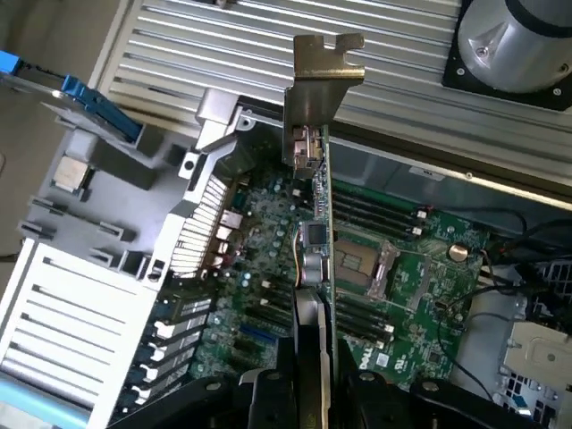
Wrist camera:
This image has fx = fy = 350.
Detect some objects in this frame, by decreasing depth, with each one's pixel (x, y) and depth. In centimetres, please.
green motherboard: [399, 263]; 41.3 cm
black cable: [545, 259]; 38.9 cm
black cable: [533, 244]; 37.9 cm
black cable: [516, 242]; 34.8 cm
black cable: [517, 214]; 31.9 cm

